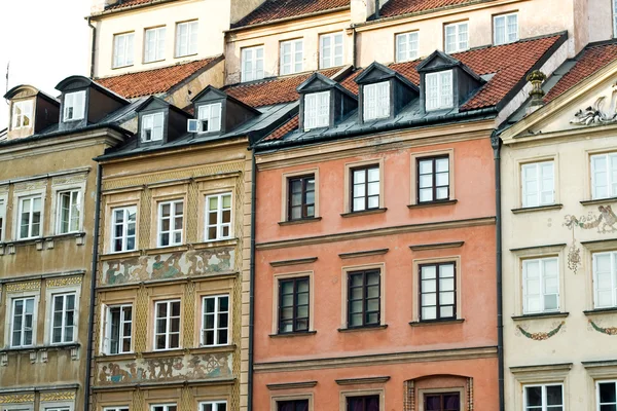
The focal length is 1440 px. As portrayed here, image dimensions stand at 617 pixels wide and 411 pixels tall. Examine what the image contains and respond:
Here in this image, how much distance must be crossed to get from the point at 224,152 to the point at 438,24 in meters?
8.89

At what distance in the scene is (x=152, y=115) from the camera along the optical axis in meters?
46.7

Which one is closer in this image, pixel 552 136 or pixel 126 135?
pixel 552 136

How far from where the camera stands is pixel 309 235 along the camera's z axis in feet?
138

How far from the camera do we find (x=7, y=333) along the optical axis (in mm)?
46656

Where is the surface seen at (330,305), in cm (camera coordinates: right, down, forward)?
(63, 286, 4106)

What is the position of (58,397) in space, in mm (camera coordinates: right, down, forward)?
(-7803, 5976, 44906)

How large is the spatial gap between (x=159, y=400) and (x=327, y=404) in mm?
5843

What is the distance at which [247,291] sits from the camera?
4256cm

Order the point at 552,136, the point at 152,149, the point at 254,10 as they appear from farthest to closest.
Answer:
the point at 254,10 → the point at 152,149 → the point at 552,136

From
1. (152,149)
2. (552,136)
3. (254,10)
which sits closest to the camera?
(552,136)

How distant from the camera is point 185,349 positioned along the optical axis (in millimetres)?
43156

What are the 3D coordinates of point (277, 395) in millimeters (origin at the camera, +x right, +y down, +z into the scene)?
(-900, 5443, 41344)

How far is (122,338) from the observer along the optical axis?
44.8 metres

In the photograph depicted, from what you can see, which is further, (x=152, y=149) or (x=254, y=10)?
(x=254, y=10)

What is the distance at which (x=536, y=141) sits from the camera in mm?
38781

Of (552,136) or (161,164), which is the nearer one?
(552,136)

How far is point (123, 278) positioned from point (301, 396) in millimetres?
7660

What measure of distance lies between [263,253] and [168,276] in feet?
11.1

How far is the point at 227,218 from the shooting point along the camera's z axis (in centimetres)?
4388

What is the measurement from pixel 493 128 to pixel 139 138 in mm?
12723

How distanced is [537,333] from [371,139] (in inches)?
307

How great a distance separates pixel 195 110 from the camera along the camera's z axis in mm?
46312
